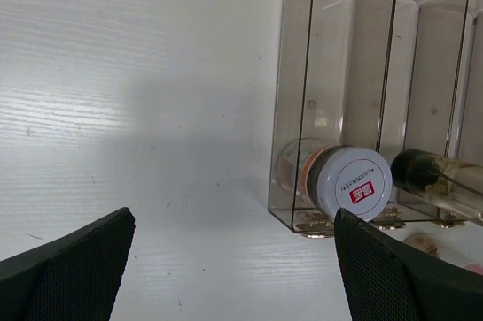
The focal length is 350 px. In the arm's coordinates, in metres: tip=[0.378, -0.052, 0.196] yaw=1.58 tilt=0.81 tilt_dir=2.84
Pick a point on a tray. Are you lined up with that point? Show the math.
Tray: pixel (334, 46)
Where the gripper would land, going straight down: (179, 169)
Error right in the picture ≈ 0.154 m
Error up in the picture ≈ 0.120 m
Picture right, in the arm's axes = (cos(yaw), sin(yaw)) = (cos(1.58), sin(1.58)) = (-0.009, 1.000)
Picture up, in the arm's axes = (-sin(yaw), cos(yaw)) = (-1.000, -0.009)
Move = error right * picture right + error up * picture up = 0.154 * (-0.009, 1.000) + 0.120 * (-1.000, -0.009) = (-0.121, 0.153) m
Goal = tip + move = (0.378, -0.052) + (-0.121, 0.153) = (0.257, 0.101) m
Length of the move = sqrt((-0.121)^2 + 0.153^2) = 0.195 m
Lined up (within 0.02 m)? 0.195 >= 0.02, so no
